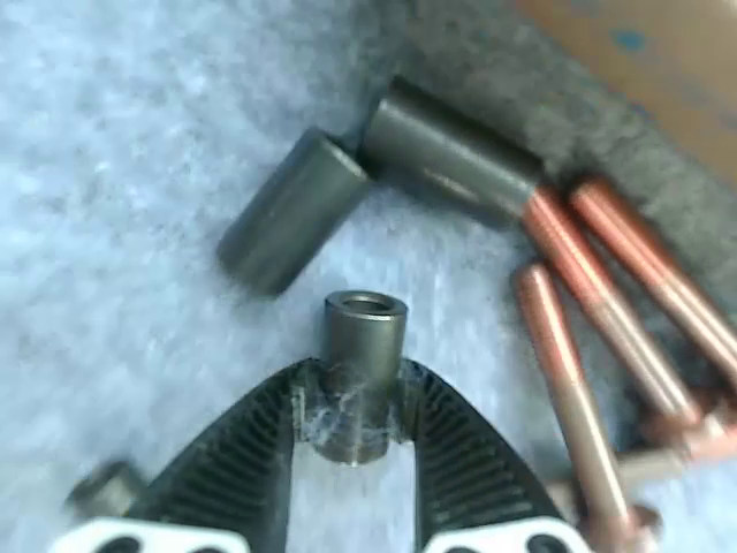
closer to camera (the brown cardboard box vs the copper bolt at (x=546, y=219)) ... brown cardboard box
